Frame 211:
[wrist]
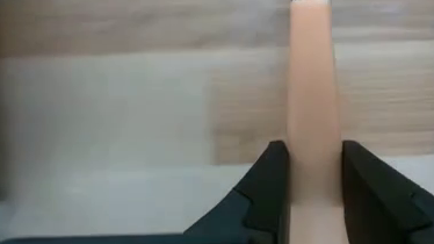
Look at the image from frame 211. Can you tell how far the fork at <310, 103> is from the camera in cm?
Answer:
10.0 centimetres, roughly.
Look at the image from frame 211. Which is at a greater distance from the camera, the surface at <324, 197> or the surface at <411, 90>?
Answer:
The surface at <411, 90>, I'd say.
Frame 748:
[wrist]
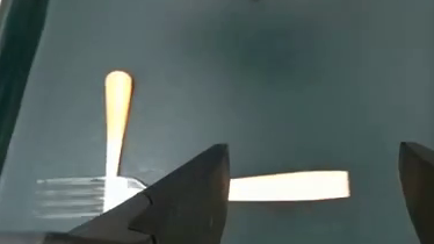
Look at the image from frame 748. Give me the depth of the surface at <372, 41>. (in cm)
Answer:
About 28.7 centimetres from the camera.
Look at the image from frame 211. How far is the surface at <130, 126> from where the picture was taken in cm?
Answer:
Depth: 15.4 centimetres.
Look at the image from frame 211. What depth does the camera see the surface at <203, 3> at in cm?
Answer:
14.3 centimetres, roughly.
